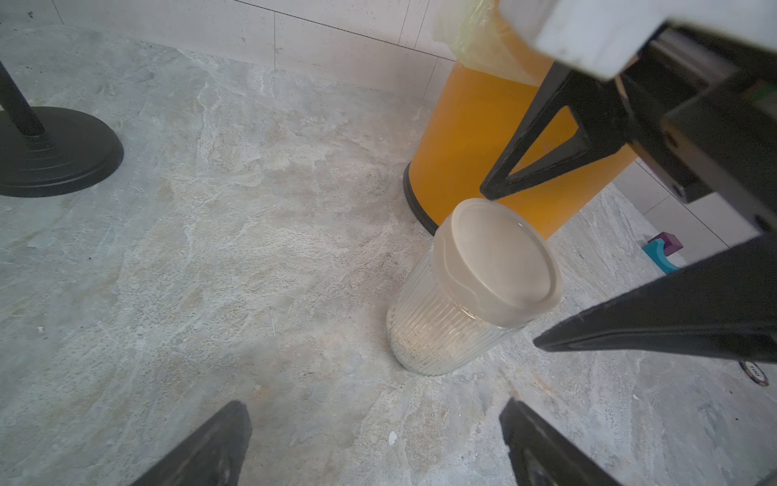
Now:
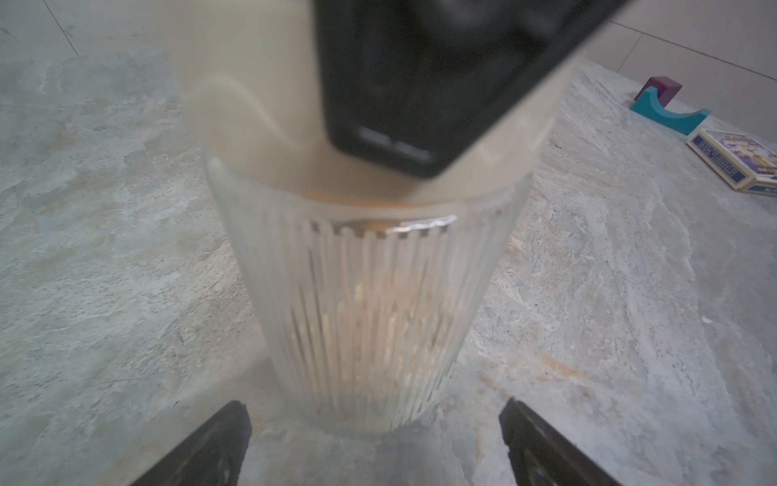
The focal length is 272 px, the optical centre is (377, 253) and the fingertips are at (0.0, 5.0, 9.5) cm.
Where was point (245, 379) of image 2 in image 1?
[382, 319]
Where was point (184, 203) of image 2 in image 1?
[349, 206]
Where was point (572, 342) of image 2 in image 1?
[553, 374]
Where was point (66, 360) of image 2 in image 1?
[297, 274]
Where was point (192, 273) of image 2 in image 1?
[354, 252]
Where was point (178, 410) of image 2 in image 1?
[351, 321]
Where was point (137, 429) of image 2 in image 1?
[333, 322]
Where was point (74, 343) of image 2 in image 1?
[300, 266]
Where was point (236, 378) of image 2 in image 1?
[377, 317]
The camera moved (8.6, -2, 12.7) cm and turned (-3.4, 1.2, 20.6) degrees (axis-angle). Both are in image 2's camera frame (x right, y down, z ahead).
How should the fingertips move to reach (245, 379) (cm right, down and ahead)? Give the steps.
Same point in image 1: (382, 319)
Lens distortion: small
With the camera's turn undone = (382, 319) rotated by (3.4, -1.2, -20.6) degrees = (396, 298)
Shift in x = 396 - 245 = 151 px
Pixels from centre = 396 - 377 = 19 px
Depth = (focal length * move right - pixels from centre * move ahead) / shift = (272 * 8.6 - 19 * 12.7) / 151 = (2339.2 - 241.3) / 151 = 2097.9 / 151 = 13.9 cm
Right of the camera: about -6.7 cm
Down from the camera: about 6.0 cm
Offset = (right, down, depth) - fingertips = (-6.7, 6.0, 13.9) - (0.0, 5.0, 9.5) = (-6.7, 1.0, 4.4) cm
Would closing now pinch that exact spot? no
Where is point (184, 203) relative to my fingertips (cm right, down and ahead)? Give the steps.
Same point in image 1: (349, 206)
Lens distortion: small
With the camera's turn undone = (349, 206) rotated by (3.4, -1.2, -20.6) degrees = (325, 204)
Shift in x = 325 - 184 = 141 px
Pixels from centre = 325 - 377 = -52 px
Depth = (focal length * move right - pixels from centre * move ahead) / shift = (272 * 8.6 - (-52) * 12.7) / 141 = (2339.2 - (-660.4)) / 141 = 2999.6 / 141 = 21.3 cm
Right of the camera = (x - centre x) * depth / focal length = (184 - 377) * 21.3 / 272 = -15.1 cm
Down from the camera = (y - centre y) * depth / focal length = (203 - 253) * 21.3 / 272 = -3.9 cm
Offset = (right, down, depth) - fingertips = (-15.1, -3.9, 21.3) - (0.0, 5.0, 9.5) = (-15.1, -8.9, 11.8) cm
Would closing now pinch that exact spot? no
